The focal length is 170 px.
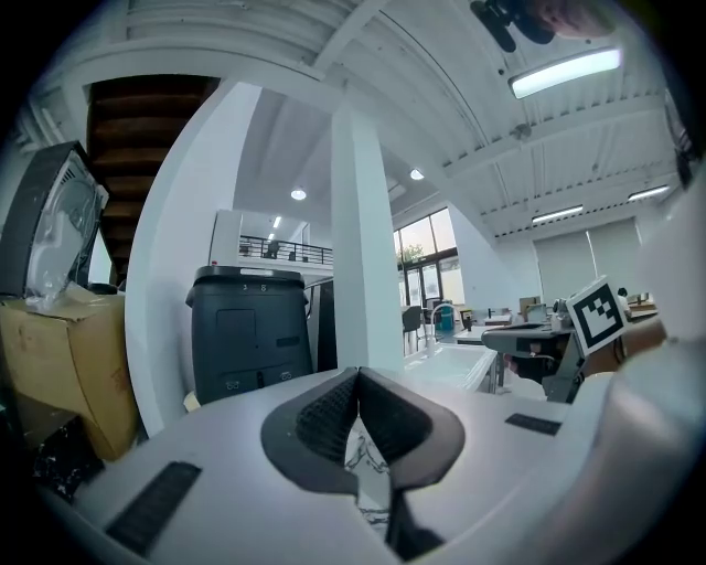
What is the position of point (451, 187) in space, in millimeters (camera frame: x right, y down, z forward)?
(1339, -1337, 1922)

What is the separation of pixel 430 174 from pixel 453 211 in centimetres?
378.4

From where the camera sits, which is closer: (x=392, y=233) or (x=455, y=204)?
(x=392, y=233)

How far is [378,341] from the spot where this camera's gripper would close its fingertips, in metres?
0.540

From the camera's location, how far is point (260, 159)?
3.560 meters

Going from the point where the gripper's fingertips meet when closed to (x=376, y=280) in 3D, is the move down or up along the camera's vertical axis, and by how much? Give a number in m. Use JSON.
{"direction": "up", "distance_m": 0.064}

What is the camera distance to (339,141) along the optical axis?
0.851 meters

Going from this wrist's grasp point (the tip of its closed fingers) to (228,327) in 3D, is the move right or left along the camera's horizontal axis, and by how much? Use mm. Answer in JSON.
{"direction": "left", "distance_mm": 512}

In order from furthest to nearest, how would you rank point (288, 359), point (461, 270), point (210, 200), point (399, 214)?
point (399, 214)
point (461, 270)
point (210, 200)
point (288, 359)

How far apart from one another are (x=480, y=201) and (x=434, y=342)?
2.895 metres

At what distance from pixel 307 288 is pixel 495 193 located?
332.4 centimetres

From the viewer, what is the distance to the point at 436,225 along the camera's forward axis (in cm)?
511.2

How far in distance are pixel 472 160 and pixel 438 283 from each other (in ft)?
13.519

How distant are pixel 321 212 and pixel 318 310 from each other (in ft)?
19.166

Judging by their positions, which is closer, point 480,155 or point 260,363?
point 260,363

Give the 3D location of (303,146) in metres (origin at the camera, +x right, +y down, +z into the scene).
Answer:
(-1.276, -3.456, 3.386)

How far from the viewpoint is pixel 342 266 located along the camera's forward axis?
29.50 inches

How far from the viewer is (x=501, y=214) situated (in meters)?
2.592

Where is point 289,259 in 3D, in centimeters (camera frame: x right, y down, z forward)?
(-218.1, -79.5, 532.8)

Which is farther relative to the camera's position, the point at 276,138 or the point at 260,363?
the point at 276,138

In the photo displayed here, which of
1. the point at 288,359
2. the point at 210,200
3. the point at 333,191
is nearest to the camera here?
the point at 288,359

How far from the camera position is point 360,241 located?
64.3 cm

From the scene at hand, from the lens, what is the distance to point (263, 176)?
412.0 cm

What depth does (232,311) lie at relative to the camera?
58.2 cm

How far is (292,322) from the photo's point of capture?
0.755m

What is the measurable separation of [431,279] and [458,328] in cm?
182.9

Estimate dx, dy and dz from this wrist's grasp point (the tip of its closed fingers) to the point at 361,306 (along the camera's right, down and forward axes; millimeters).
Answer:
(17, 32, 513)
